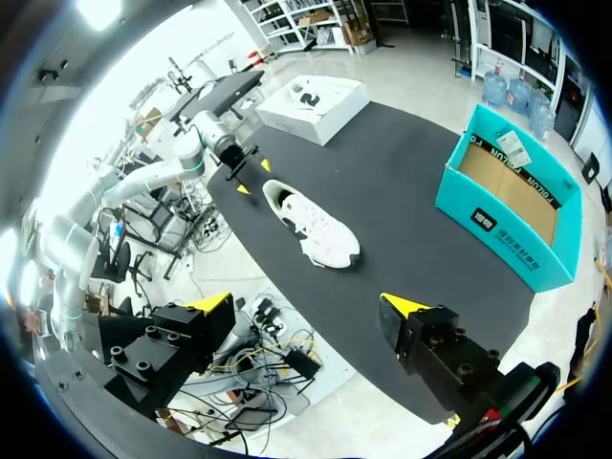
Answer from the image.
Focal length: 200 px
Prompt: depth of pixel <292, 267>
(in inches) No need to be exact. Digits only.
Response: 20

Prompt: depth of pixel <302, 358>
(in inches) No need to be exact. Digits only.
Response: 38

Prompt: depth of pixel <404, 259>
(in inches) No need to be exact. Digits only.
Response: 16

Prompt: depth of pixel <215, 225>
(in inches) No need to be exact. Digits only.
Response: 72

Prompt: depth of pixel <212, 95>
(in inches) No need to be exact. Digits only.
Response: 62

